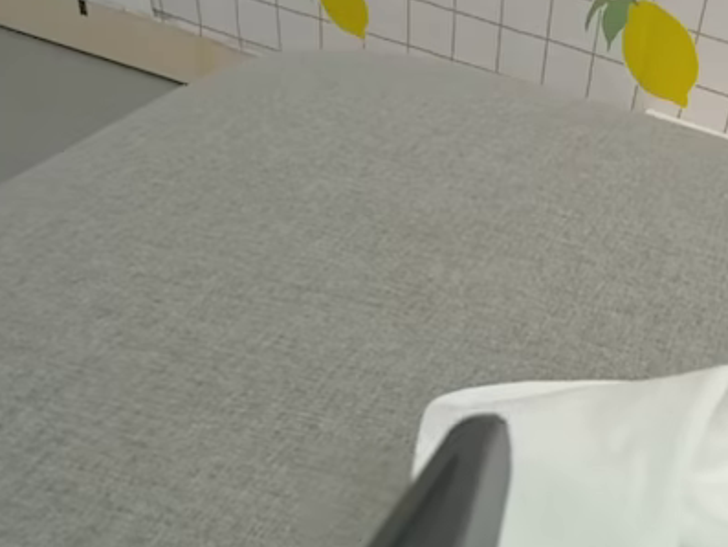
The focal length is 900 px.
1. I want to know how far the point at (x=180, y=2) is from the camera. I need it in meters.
1.135 m
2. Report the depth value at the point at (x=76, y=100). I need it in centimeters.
119.1 cm
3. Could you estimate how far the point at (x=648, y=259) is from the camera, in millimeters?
289 mm
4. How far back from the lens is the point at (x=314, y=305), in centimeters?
27.4 cm
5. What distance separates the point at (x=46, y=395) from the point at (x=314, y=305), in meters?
0.070 m
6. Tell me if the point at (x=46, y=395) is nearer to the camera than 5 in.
no
